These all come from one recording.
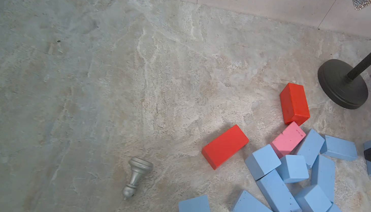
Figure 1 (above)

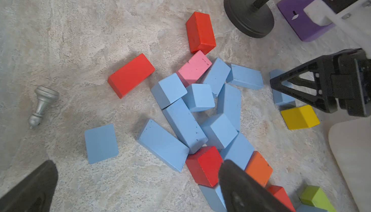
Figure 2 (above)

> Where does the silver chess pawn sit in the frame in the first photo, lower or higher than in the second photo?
Lower.
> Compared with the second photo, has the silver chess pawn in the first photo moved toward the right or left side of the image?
Right.
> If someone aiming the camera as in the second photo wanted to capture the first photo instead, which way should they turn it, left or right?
Left.
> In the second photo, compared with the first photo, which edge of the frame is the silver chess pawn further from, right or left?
Right.
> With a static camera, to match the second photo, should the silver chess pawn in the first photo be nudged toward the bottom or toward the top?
Toward the top.
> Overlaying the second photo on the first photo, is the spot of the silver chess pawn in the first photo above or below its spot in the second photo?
Below.
